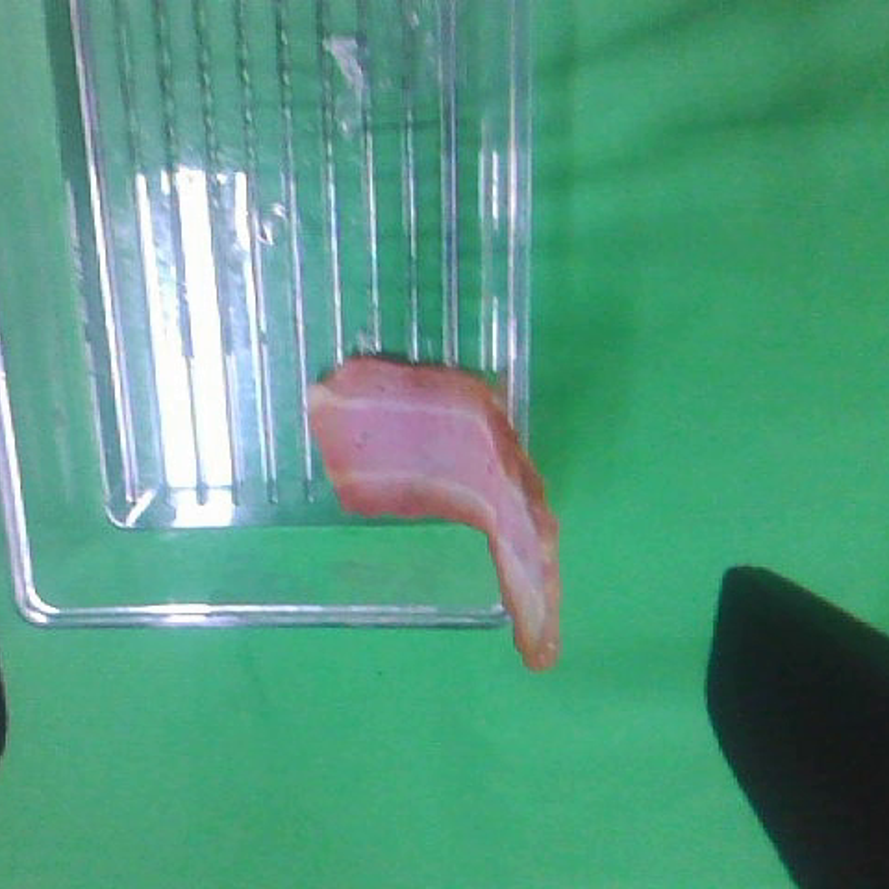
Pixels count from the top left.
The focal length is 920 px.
The bacon strip at [417, 439] is positioned to the gripper's right.
Counting only the direction the gripper points, the bacon strip at [417, 439] is ahead of the jaw tips by fourteen centimetres.
